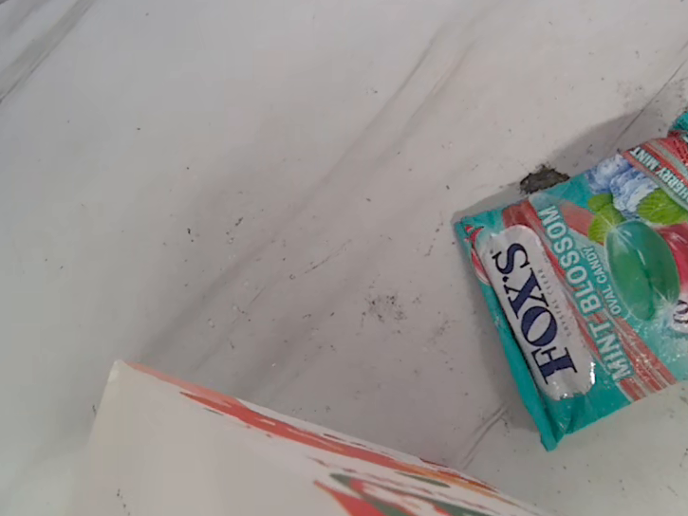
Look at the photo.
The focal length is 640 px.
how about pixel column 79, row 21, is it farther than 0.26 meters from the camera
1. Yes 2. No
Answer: 1
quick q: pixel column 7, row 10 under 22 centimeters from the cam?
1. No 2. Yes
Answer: 1
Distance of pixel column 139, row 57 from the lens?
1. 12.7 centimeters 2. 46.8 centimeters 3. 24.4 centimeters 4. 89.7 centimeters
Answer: 2
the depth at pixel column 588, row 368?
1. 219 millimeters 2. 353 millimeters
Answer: 2
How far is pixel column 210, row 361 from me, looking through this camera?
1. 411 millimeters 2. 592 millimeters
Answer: 1
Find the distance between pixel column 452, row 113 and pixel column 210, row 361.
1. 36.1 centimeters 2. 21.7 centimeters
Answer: 2
